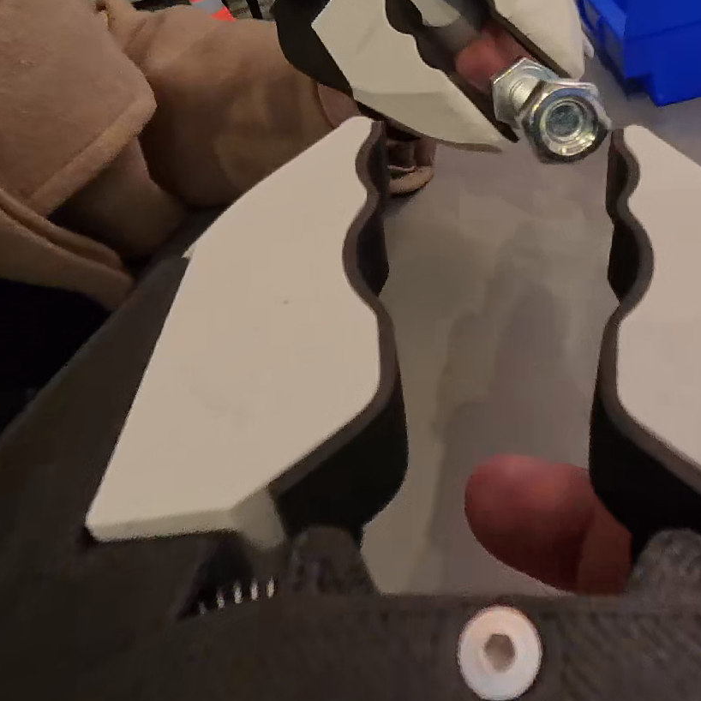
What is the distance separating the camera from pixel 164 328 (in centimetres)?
9.0

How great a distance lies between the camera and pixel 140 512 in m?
0.074

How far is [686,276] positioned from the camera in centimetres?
8.4

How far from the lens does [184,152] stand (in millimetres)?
390

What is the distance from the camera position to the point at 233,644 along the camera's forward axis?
0.061 m

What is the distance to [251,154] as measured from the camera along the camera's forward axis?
14.76 inches

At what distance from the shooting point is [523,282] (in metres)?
0.308

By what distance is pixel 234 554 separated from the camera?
2.88 inches

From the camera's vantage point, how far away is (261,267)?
0.095m
